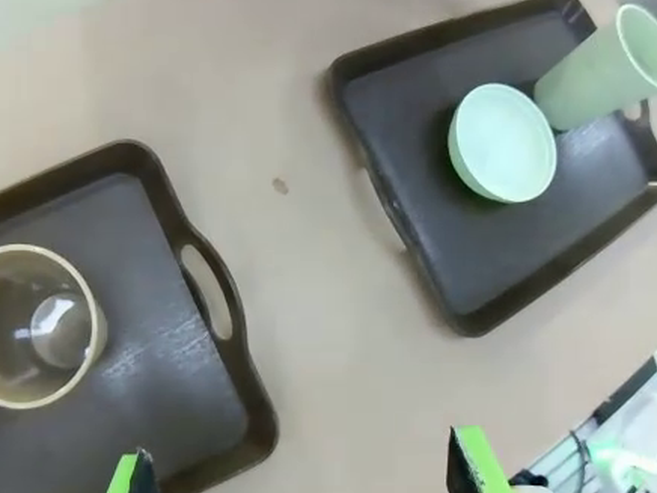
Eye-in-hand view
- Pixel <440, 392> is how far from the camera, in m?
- 0.535 m
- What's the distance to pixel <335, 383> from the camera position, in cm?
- 49.1 cm
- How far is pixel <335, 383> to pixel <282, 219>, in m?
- 0.158 m
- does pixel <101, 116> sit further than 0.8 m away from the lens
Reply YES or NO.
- NO
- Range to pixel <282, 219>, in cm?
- 49.2 cm
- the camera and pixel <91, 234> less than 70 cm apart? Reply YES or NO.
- YES
